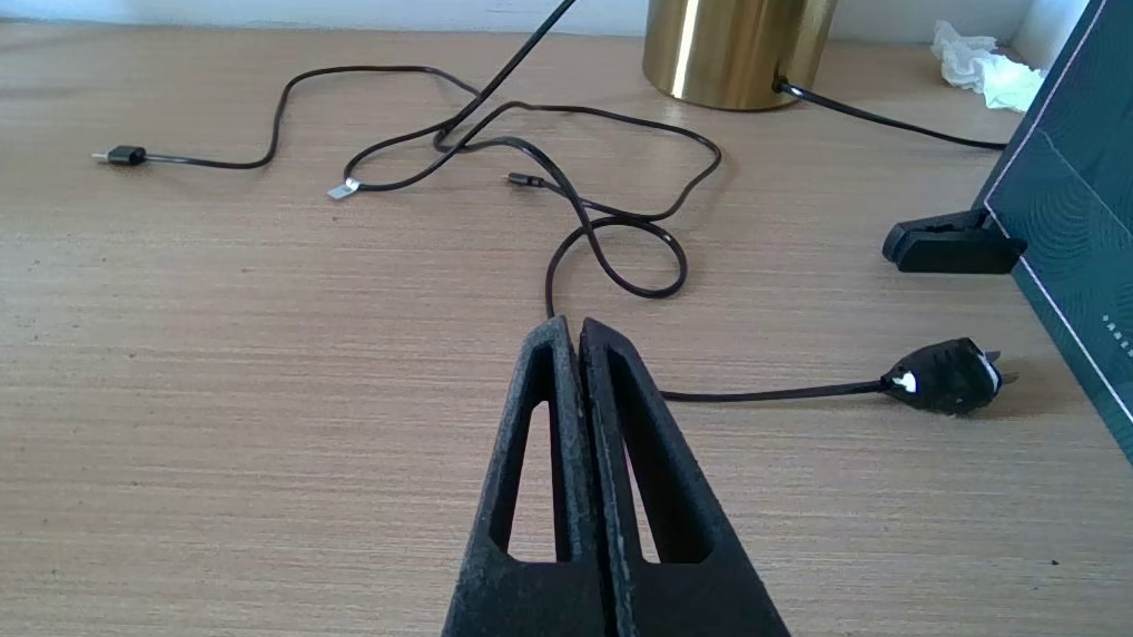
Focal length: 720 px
the plug at (944, 379) grip opening:
4 centimeters
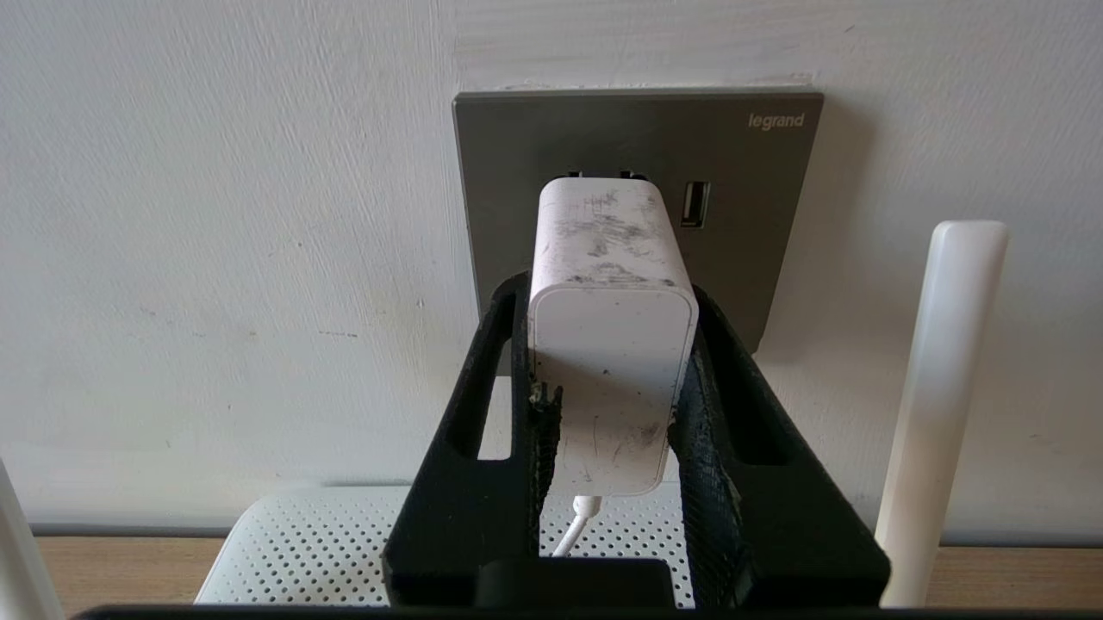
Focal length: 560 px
the white adapter grip opening:
3 centimeters
